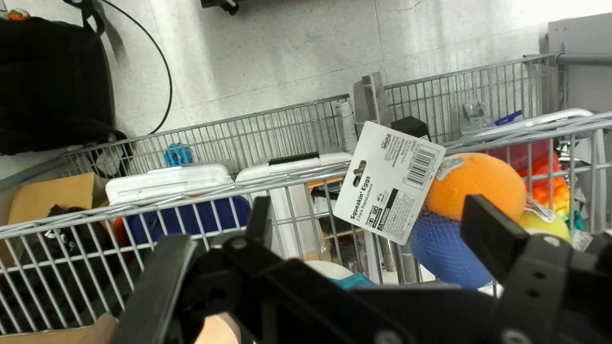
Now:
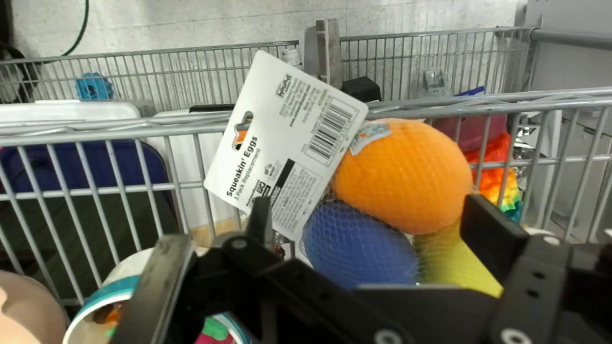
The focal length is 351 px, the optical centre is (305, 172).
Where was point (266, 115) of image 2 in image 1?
[375, 161]
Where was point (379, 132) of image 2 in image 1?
[455, 163]
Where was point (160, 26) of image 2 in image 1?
[228, 97]
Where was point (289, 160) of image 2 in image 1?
[393, 189]
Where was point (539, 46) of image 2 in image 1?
[567, 68]
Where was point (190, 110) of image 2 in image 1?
[269, 163]
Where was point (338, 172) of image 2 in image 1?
[430, 193]
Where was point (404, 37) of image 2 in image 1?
[440, 78]
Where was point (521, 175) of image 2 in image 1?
[573, 185]
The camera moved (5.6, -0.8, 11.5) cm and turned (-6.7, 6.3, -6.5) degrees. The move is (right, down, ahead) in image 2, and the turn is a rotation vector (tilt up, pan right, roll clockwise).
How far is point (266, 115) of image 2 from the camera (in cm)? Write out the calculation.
Same point in image 1: (375, 161)
Lens distortion: small
With the camera's turn undone = (375, 161) rotated by (6.7, -6.3, 6.5) degrees = (339, 126)
Shift in x = 339 - 266 = 73 px
Pixels from centre = 339 - 305 = 34 px
Depth = (focal length * move right - pixels from centre * move ahead) / shift = (351 * 5.6 - 34 * 11.5) / 73 = (1965.6 - 391) / 73 = 1574.6 / 73 = 21.6 cm
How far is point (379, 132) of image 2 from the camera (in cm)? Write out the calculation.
Same point in image 1: (455, 163)
Lens distortion: small
With the camera's turn undone = (455, 163) rotated by (6.7, -6.3, 6.5) degrees = (414, 137)
Shift in x = 414 - 379 = 35 px
Pixels from centre = 414 - 305 = 109 px
Depth = (focal length * move right - pixels from centre * move ahead) / shift = (351 * 5.6 - 109 * 11.5) / 35 = (1965.6 - 1253.5) / 35 = 712.1 / 35 = 20.3 cm
